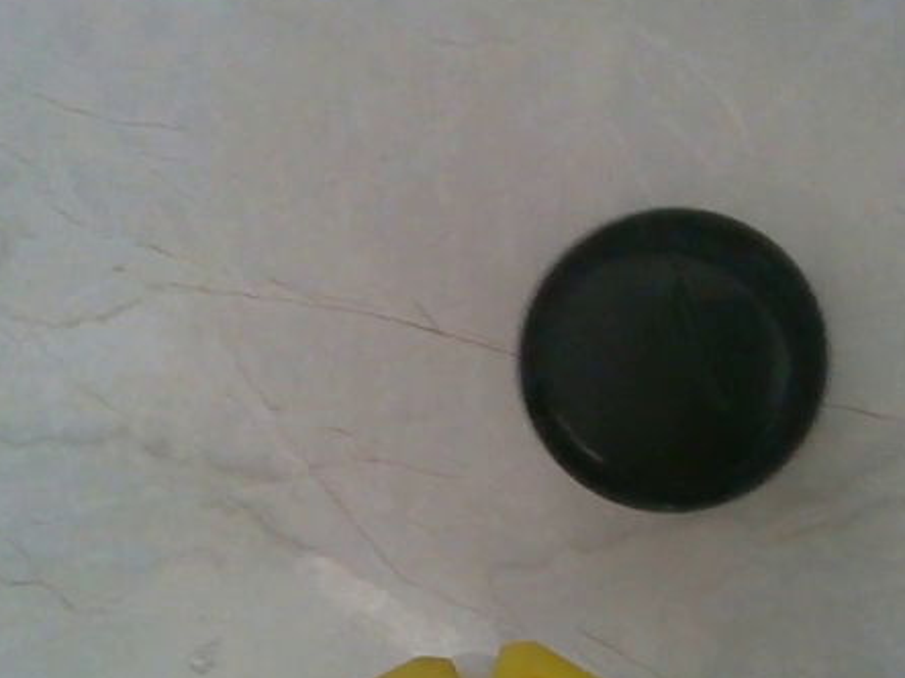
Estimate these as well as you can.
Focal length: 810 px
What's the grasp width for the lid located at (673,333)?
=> 0.047 meters.
